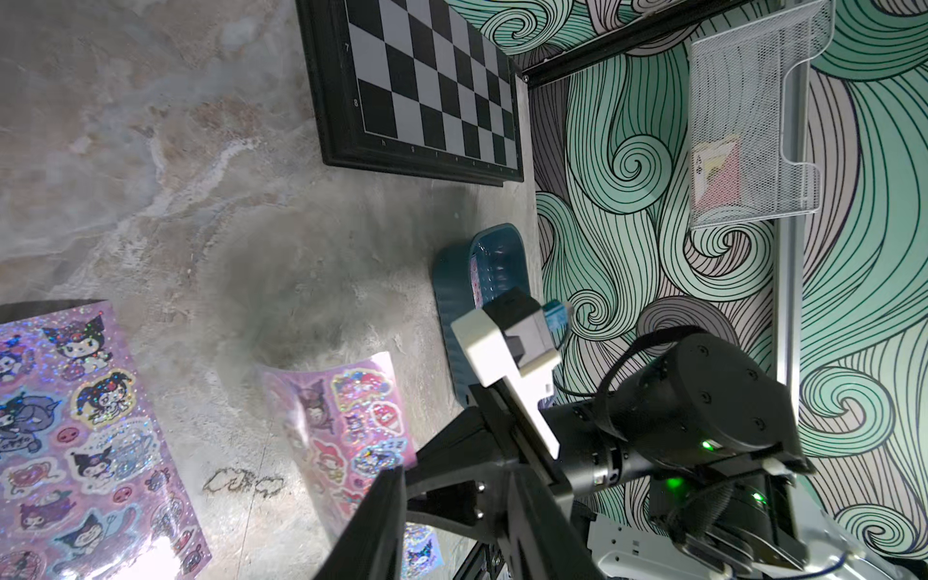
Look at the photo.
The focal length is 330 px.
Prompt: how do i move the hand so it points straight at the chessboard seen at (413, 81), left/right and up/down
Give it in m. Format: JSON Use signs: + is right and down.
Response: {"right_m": -0.045, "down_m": -0.121}

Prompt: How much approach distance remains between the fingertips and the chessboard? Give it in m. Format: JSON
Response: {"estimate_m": 0.327}

